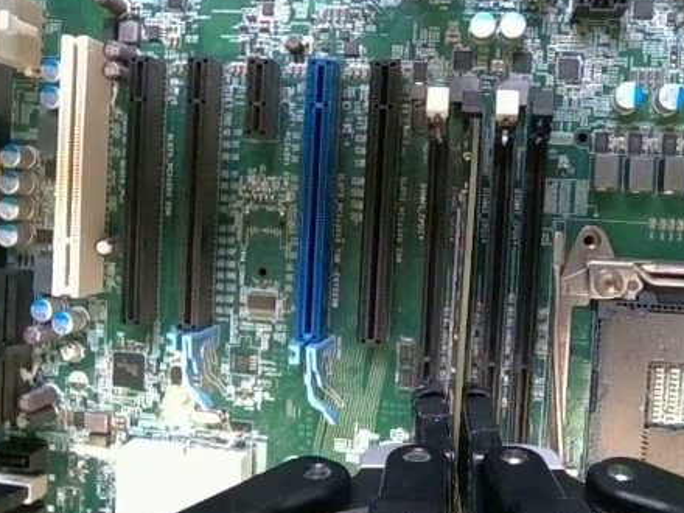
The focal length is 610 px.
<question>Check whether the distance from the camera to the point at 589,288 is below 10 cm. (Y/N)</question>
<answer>N</answer>
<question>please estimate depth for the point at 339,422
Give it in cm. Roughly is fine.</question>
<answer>about 21 cm</answer>
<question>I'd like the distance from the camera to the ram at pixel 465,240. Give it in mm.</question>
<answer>about 188 mm</answer>
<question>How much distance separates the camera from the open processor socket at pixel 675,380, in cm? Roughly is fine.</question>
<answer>about 18 cm</answer>
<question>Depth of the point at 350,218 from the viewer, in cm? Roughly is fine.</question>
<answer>about 20 cm</answer>
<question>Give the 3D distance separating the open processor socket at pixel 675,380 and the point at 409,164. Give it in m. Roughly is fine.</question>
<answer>about 0.11 m</answer>
